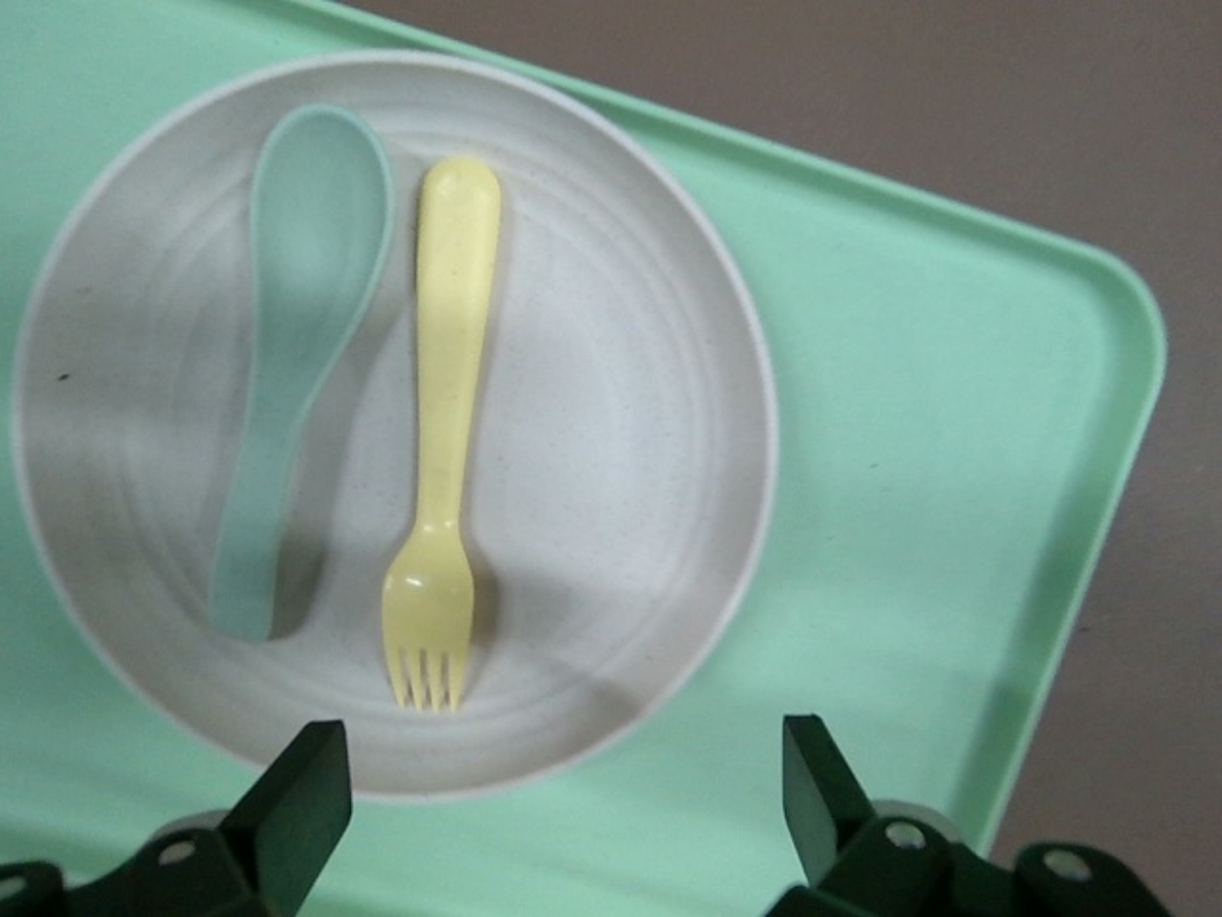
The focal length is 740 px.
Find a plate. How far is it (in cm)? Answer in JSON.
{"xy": [621, 469], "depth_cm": 21.9}
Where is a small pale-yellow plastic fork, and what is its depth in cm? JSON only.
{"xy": [430, 587], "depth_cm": 21.3}
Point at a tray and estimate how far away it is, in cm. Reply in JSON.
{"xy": [969, 358], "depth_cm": 22.1}
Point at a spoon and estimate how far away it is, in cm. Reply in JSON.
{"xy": [325, 186], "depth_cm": 19.2}
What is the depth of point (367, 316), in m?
0.208
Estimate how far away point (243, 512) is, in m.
0.206
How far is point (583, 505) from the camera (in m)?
0.220
